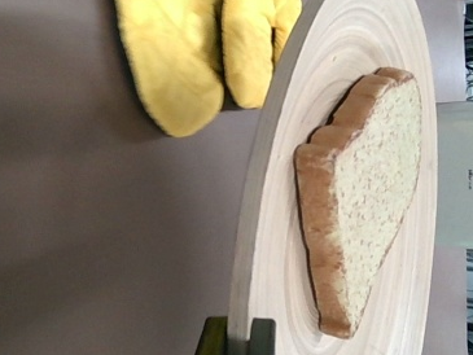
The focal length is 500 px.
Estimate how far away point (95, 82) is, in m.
0.31
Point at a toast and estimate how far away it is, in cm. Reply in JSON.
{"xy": [364, 198], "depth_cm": 25.4}
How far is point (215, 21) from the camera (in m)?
0.39
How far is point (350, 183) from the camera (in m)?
0.23
